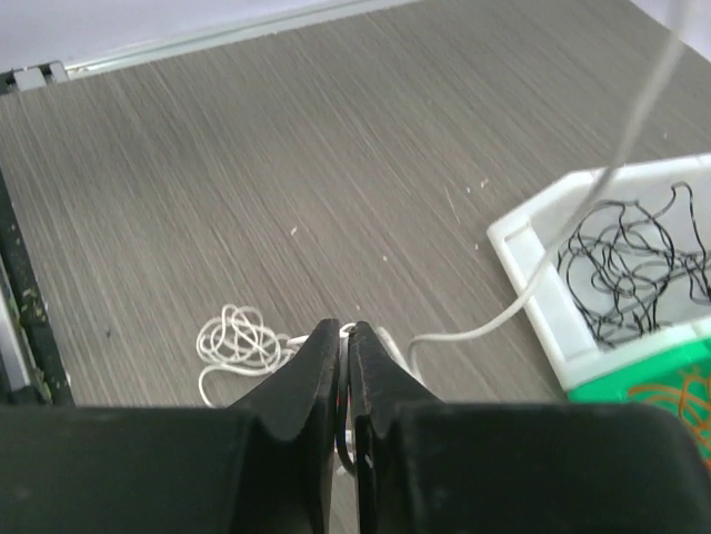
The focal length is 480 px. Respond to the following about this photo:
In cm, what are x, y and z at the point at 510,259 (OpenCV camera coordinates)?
(10.4, -0.5, 32.5)

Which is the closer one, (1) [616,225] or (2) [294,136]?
(1) [616,225]

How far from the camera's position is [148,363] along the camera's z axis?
0.289 meters

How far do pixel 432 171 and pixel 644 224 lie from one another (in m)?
0.167

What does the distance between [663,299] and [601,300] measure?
0.046m

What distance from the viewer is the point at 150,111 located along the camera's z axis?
396 mm

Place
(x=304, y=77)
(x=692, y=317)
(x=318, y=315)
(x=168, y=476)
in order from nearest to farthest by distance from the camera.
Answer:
(x=168, y=476)
(x=318, y=315)
(x=692, y=317)
(x=304, y=77)

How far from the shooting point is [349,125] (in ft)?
1.371

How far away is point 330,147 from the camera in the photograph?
0.401 meters

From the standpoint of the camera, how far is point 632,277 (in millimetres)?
357

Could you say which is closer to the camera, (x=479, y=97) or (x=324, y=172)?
(x=324, y=172)

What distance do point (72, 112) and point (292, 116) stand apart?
177 mm

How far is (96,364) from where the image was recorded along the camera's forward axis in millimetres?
285

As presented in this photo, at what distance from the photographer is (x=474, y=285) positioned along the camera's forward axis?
1.148ft

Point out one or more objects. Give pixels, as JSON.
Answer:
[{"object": "white cable", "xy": [651, 89]}]

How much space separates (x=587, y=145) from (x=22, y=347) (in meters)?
0.475

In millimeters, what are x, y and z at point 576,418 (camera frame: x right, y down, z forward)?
(16, 11, 34)

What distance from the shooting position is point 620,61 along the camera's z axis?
20.75 inches
